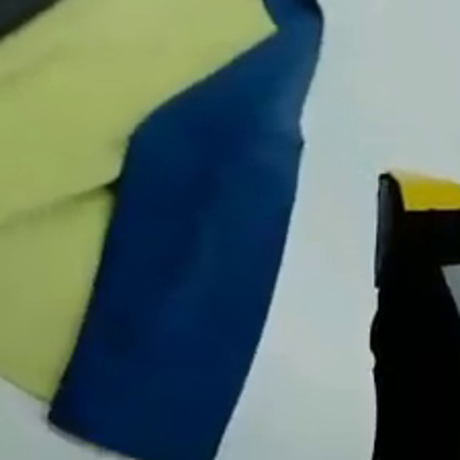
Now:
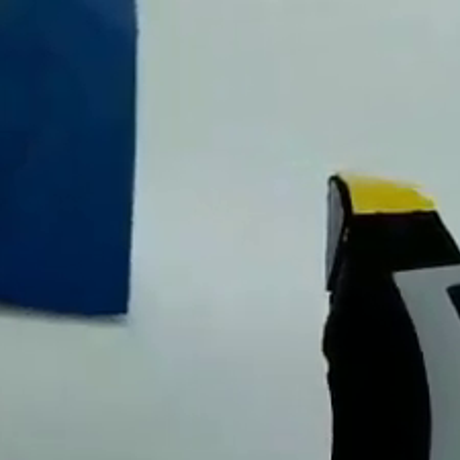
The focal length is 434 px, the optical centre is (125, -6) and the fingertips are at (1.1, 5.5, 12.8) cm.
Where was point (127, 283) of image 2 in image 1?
[219, 439]
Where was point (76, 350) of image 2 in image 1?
out of view
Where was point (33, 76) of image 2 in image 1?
[189, 235]
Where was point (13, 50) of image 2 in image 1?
[173, 192]
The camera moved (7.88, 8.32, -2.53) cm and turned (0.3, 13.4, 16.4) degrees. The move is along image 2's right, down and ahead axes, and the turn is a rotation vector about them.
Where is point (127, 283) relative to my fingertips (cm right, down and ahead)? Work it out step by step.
Same point in image 1: (219, 439)
Lens distortion: too large to triangulate
Estimated depth ~ 16.0 cm
Right of the camera ~ 0.1 cm
Down from the camera ~ 12.7 cm
From the fingertips = (right, down, depth) - fingertips = (0.1, 12.7, 16.0) - (1.1, 5.5, 12.8) = (-1.0, 7.2, 3.2) cm
Would closing now pinch that exact spot? no
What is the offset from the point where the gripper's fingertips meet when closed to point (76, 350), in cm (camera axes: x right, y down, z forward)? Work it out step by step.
Same point in image 1: out of view, so can't triangulate
Estimated depth ~ 13.4 cm
Right of the camera ~ -2.0 cm
Down from the camera ~ 14.8 cm
From the fingertips = (right, down, depth) - fingertips = (-2.0, 14.8, 13.4) - (1.1, 5.5, 12.8) = (-3.1, 9.3, 0.6) cm
Would closing now pinch that exact spot? no
